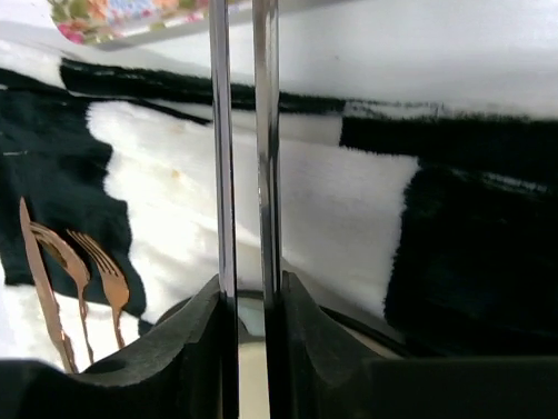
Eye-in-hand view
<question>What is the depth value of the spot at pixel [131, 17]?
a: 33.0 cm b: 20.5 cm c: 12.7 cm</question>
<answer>b: 20.5 cm</answer>
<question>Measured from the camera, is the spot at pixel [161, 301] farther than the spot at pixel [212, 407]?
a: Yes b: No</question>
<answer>a: Yes</answer>
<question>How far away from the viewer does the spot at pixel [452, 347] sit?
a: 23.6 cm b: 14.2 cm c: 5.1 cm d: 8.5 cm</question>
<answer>b: 14.2 cm</answer>
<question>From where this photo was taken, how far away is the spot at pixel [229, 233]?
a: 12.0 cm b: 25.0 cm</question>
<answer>a: 12.0 cm</answer>
